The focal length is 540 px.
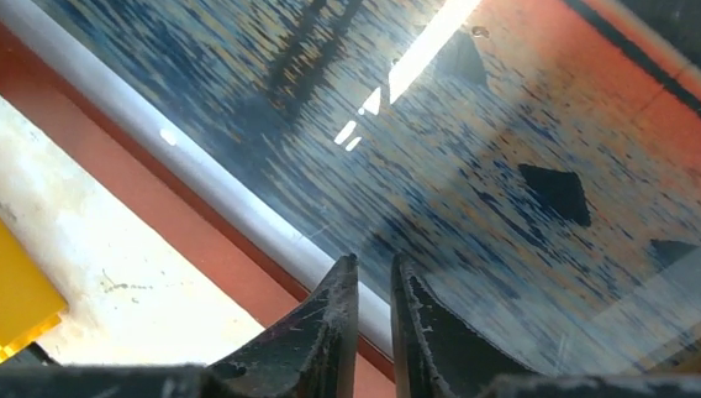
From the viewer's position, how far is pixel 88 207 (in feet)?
0.723

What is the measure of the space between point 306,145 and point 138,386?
0.124m

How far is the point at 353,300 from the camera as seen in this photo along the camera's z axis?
12.5 cm

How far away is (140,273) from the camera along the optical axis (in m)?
0.224

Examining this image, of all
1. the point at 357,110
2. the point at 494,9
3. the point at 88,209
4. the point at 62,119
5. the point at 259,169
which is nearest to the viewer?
the point at 494,9

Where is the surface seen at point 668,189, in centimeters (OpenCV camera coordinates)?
(7.2, -0.2, 11.5)

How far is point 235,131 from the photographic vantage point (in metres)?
0.164

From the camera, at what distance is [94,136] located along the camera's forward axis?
0.184m

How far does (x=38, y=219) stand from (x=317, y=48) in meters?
0.170

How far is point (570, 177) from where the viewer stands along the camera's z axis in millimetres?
124

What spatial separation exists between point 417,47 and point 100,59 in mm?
107

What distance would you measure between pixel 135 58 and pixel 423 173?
9.7 cm

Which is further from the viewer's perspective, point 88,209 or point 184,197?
point 88,209

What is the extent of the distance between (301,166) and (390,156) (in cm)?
2.9

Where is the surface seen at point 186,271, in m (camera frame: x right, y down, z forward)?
(-0.062, 0.028, 0.210)

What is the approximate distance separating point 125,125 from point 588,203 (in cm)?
14.7

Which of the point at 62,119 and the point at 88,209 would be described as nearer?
the point at 62,119

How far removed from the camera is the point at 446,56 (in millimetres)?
125

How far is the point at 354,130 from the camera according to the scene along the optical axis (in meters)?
0.145

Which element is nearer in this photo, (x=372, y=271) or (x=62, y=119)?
(x=372, y=271)

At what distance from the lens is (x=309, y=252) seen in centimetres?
17.5

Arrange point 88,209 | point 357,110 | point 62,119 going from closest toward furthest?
point 357,110
point 62,119
point 88,209

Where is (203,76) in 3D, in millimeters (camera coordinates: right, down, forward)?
(-43, -36, 159)
